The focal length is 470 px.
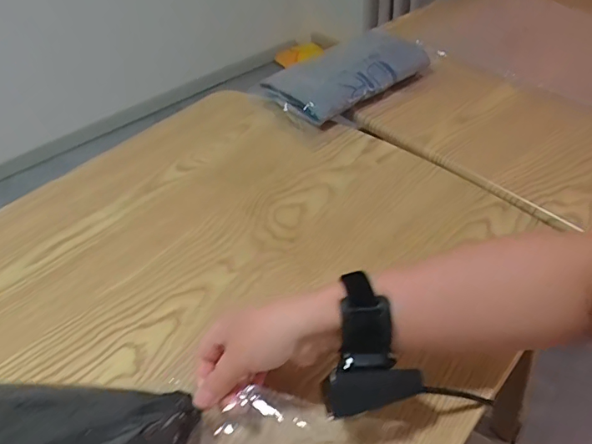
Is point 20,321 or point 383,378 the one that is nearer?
point 383,378

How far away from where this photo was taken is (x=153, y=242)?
539 mm

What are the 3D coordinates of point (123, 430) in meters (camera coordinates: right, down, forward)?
(-0.122, 0.148, 0.331)

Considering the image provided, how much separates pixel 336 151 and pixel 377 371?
14.56 inches

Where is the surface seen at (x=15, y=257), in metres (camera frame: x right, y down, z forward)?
(-0.327, 0.041, 0.544)

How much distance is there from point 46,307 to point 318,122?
0.419 m

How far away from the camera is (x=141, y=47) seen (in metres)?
2.173

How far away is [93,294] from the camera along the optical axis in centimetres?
50.1

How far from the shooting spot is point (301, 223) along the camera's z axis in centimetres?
55.1

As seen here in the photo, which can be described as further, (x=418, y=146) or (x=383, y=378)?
(x=418, y=146)

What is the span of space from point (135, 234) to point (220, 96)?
15.41 inches

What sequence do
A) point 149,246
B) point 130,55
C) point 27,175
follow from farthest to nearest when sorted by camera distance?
point 130,55 → point 27,175 → point 149,246

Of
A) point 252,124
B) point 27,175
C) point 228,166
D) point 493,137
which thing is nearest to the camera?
point 228,166

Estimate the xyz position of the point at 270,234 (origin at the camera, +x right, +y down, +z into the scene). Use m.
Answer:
(-0.029, 0.015, 0.538)

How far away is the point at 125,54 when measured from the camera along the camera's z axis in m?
2.160

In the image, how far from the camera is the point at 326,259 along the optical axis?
51.2 centimetres

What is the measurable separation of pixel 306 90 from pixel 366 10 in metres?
1.487

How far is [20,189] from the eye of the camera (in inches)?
76.19

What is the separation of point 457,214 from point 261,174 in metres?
0.251

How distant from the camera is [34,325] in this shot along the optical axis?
18.98 inches

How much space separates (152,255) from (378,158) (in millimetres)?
316

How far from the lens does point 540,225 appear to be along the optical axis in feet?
1.726

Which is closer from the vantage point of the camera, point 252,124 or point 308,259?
point 308,259
